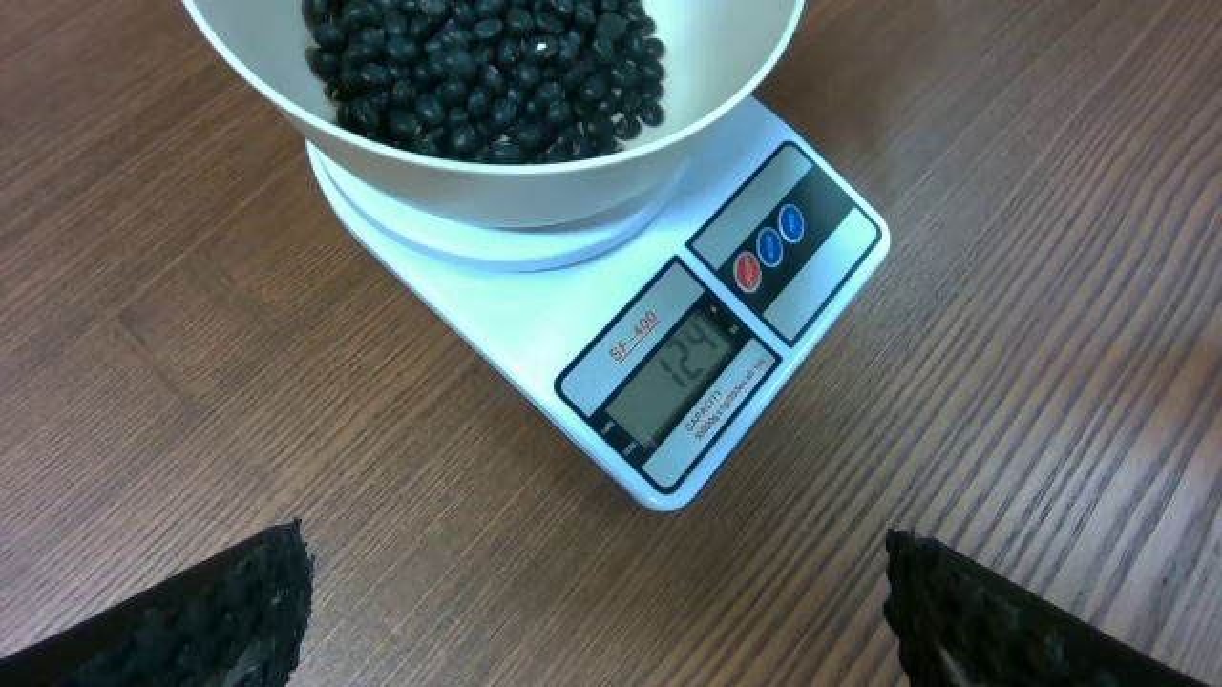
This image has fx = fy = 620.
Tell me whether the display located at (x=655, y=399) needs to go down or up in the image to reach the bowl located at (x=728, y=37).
Up

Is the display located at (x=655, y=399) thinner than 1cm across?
Nope

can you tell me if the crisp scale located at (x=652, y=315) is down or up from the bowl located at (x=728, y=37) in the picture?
Down

